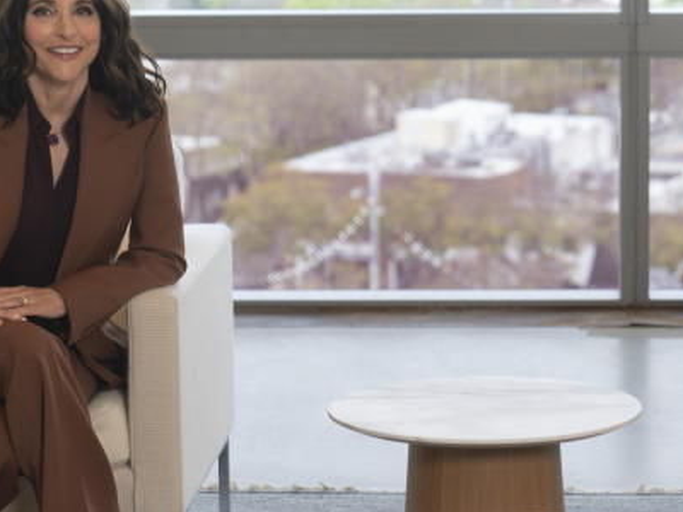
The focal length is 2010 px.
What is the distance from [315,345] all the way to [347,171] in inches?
28.4

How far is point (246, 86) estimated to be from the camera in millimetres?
6573

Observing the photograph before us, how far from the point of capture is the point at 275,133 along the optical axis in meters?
6.57

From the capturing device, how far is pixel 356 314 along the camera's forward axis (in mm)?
6622

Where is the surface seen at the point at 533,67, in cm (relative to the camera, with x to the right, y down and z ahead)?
(62, -61, 651)

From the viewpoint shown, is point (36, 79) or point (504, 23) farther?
point (504, 23)

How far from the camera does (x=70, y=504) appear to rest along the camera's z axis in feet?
11.6

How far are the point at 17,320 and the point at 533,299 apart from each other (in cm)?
320

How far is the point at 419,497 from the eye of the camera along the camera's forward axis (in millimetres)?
3500

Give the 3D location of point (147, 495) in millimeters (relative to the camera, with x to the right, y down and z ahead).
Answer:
(-353, 438, 3697)

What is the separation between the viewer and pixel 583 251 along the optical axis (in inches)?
260

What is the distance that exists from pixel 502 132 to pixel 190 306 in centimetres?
289

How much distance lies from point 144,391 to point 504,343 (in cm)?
255

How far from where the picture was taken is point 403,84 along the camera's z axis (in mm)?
6543

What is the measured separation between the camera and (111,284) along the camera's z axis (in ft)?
12.3

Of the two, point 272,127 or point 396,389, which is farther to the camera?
point 272,127

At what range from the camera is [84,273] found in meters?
3.77

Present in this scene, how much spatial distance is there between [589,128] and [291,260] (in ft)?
3.53

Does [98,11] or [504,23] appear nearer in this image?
[98,11]

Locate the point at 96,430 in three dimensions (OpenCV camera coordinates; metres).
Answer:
(-0.44, 0.32, 3.68)

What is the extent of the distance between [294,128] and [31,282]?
2.77 m
